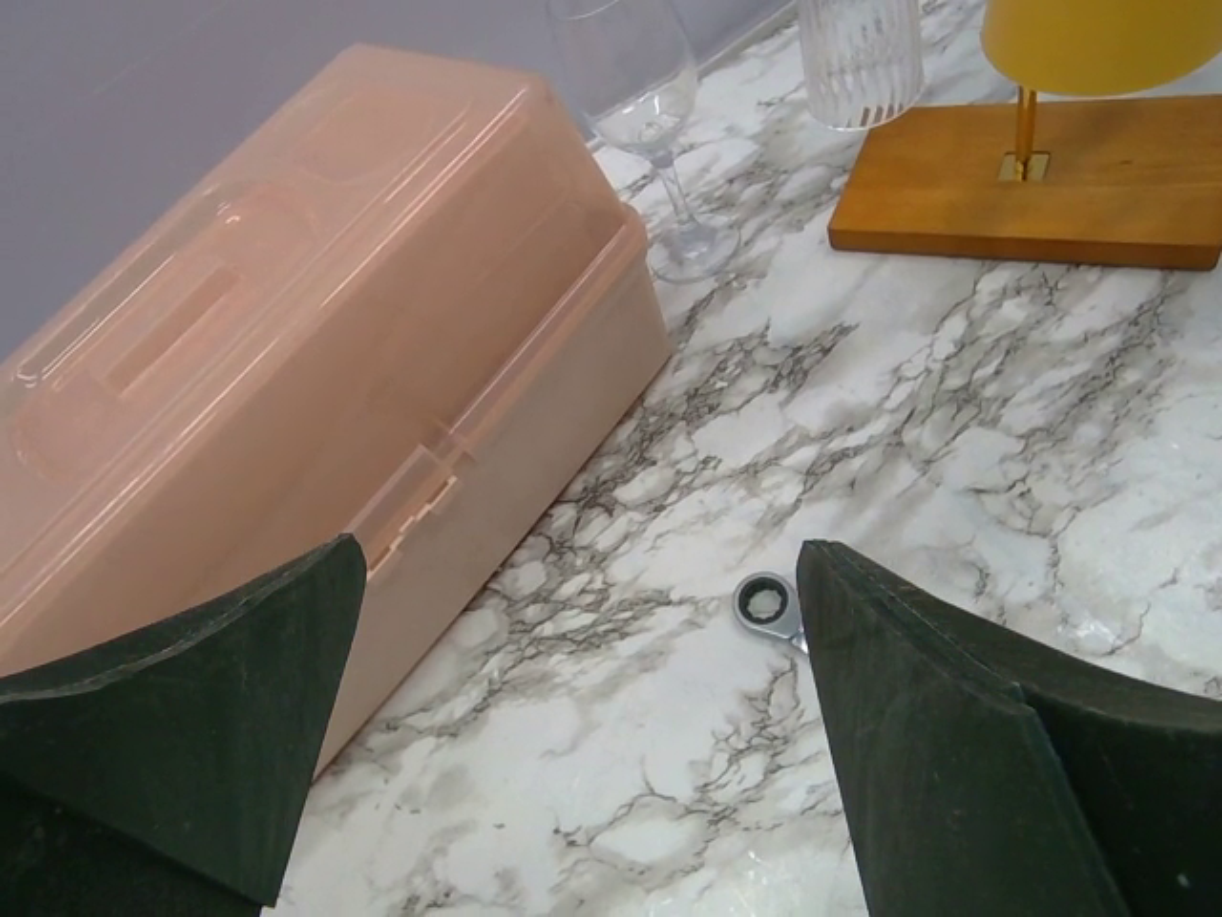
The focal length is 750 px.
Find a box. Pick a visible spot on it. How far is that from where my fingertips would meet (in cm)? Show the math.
Where the fingertips would meet: at (583, 562), depth ≈ 14.9 cm
Box: at (384, 333), depth ≈ 34.1 cm
Ahead = object depth − fingertip depth = 34.1 − 14.9 = 19.2 cm
Right of the fingertips ≈ -9.9 cm
Down from the fingertips ≈ -8.0 cm
Distance = √(ahead² + right² + down²) = √(19.2² + (-9.9)² + (-8.0)²) = 23.0 cm
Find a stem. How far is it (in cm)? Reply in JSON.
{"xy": [663, 163], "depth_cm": 49.5}
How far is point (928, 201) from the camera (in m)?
0.470
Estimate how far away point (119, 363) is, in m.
0.355
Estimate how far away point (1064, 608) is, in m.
0.343
